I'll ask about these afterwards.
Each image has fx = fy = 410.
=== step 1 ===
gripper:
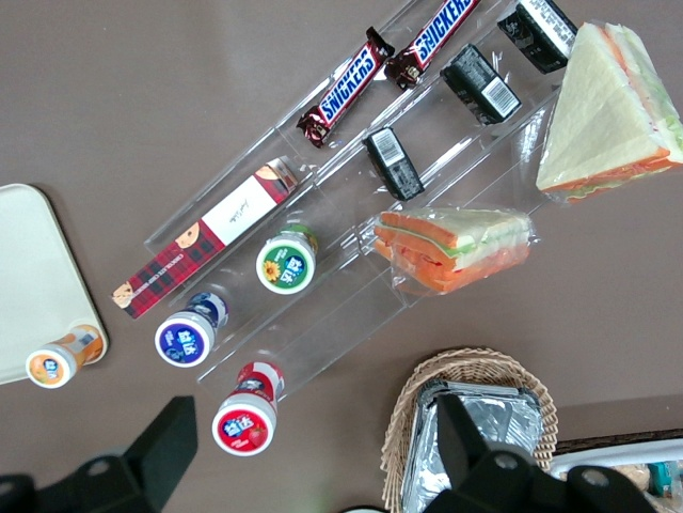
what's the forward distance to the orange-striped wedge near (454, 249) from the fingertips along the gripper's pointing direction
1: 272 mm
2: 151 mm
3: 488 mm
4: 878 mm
2
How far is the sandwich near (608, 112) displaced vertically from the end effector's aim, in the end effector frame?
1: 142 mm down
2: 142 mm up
2
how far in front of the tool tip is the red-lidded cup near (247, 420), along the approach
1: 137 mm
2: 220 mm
2
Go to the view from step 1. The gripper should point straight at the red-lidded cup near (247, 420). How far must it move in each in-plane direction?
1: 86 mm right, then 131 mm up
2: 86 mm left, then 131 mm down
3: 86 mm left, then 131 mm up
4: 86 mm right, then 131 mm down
2
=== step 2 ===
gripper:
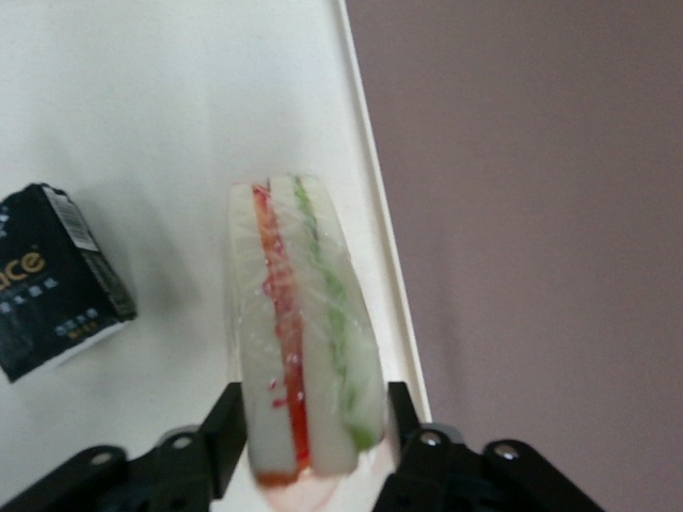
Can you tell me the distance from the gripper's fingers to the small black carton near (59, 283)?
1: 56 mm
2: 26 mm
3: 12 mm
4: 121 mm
4
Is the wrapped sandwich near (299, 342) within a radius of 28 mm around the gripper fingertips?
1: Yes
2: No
2
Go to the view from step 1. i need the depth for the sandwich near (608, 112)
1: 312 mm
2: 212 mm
1
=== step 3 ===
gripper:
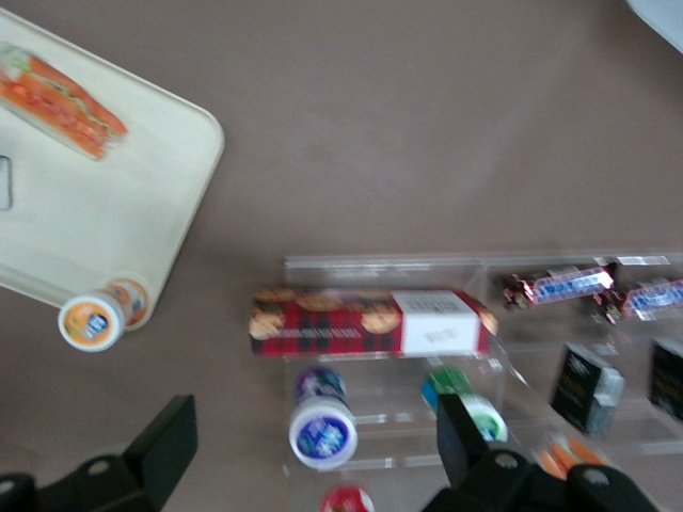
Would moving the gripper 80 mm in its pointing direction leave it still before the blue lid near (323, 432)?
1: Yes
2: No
1
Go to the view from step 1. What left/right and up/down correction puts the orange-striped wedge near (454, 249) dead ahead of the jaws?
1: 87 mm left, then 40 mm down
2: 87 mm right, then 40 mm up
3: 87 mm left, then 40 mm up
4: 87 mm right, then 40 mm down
2
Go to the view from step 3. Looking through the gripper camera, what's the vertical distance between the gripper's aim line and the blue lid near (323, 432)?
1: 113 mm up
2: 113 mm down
2
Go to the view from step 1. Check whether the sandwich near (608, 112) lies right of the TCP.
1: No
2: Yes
2
